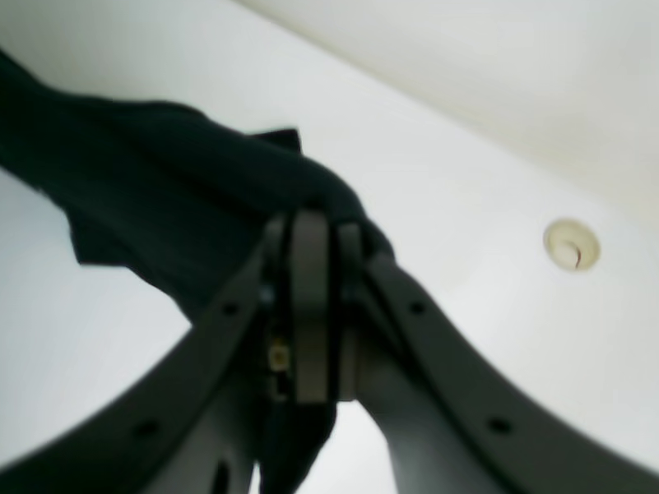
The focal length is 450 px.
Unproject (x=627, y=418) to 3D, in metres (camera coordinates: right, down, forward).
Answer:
(0.294, 0.170, 0.438)

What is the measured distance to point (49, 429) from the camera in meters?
0.383

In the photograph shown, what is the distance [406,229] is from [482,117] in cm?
19.8

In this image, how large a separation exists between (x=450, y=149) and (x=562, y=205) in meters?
0.142

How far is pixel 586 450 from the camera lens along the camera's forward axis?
54 millimetres

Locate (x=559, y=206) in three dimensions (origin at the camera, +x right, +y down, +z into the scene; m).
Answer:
(0.261, -0.045, 0.516)

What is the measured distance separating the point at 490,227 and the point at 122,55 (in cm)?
45.5

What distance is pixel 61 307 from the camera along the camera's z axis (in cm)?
41.8

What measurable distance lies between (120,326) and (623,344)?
19.83 inches

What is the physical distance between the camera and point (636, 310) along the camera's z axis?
48.0 cm

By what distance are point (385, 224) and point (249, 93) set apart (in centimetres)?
21.6

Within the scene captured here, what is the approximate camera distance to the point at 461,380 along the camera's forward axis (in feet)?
0.217

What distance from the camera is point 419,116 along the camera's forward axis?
0.535 metres

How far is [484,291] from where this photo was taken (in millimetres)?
467

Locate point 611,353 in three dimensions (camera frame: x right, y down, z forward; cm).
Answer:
(29.0, 11.0, 46.0)

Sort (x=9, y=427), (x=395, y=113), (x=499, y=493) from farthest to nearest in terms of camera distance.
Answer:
(x=395, y=113)
(x=9, y=427)
(x=499, y=493)

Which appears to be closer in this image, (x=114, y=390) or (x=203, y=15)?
(x=114, y=390)

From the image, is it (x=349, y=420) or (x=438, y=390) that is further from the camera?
(x=349, y=420)

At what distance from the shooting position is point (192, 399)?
2.47 inches

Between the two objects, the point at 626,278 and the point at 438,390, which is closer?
the point at 438,390

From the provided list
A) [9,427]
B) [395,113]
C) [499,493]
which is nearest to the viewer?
[499,493]

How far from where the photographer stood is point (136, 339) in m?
0.416

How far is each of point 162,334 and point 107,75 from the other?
299 mm
